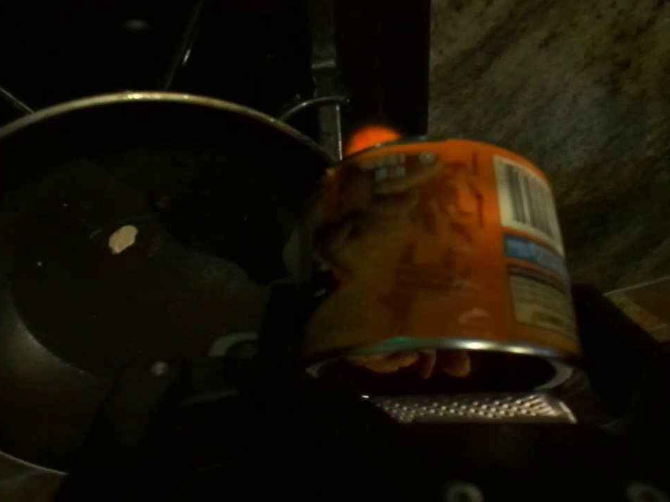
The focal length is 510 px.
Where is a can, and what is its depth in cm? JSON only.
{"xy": [437, 239], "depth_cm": 12.5}
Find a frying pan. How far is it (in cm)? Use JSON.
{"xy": [28, 311], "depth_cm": 23.9}
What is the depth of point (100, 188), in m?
0.222
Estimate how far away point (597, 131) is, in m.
0.378
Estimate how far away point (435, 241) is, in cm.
12.4
